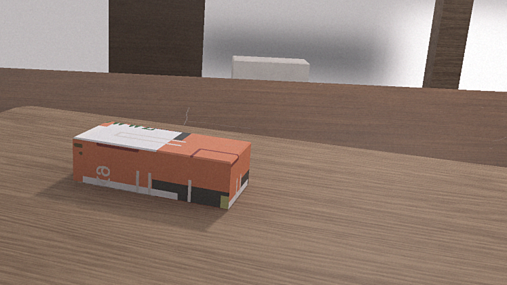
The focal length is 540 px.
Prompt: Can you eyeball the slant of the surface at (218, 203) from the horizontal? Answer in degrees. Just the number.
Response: 89

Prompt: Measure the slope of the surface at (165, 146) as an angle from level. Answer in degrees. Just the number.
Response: 0

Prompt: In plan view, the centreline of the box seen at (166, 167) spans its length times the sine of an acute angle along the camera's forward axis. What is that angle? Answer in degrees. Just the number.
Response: 15

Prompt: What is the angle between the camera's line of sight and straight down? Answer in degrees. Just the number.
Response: 73

